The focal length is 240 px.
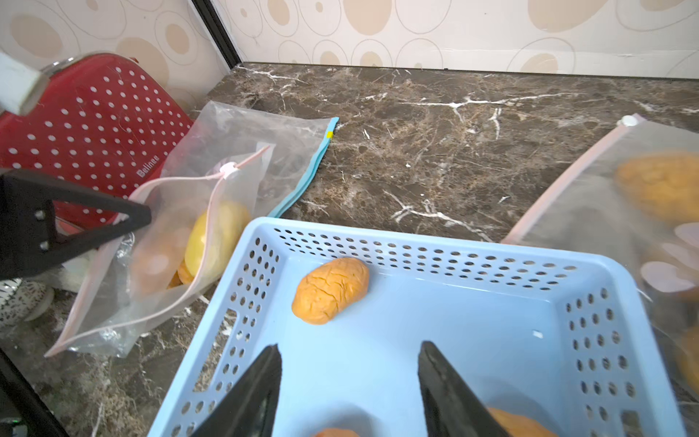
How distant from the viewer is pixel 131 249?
220mm

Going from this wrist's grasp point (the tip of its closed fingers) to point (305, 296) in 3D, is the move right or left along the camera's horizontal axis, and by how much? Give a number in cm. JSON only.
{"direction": "left", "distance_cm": 4.4}

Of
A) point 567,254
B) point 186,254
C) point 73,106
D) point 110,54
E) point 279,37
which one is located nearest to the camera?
point 567,254

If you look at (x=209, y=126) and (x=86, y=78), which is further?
(x=209, y=126)

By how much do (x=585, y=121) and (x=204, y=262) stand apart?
532 millimetres

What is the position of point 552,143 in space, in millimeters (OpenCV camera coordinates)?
(293, -99, 350)

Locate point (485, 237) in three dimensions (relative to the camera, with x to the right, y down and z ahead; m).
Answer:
(0.168, 0.023, 0.299)

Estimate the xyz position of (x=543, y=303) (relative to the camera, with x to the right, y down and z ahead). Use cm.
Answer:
(19.8, 8.1, 24.7)

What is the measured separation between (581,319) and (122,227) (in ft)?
1.315

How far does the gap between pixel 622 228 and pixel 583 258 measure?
0.086 m

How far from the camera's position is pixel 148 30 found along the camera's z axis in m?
0.552

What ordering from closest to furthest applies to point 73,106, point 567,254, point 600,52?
point 567,254, point 73,106, point 600,52

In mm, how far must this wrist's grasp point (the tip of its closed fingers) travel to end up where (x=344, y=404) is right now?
190

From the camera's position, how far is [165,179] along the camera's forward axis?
0.722ft

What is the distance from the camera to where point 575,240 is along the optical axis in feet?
0.780

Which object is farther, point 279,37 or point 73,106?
point 279,37

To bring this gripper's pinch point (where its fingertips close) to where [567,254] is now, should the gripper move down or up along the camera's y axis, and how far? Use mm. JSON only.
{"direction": "up", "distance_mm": 23}

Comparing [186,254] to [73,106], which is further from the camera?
[73,106]

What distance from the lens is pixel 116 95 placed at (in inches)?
14.87

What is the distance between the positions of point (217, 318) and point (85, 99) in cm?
37.3

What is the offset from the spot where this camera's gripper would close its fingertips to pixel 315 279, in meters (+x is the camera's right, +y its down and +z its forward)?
(-0.035, 0.010, 0.160)

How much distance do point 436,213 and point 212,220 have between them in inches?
10.59

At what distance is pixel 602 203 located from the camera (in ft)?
0.830

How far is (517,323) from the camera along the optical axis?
243 mm

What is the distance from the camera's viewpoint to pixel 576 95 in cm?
38.5

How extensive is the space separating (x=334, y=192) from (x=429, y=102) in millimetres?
240

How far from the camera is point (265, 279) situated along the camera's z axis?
0.289m
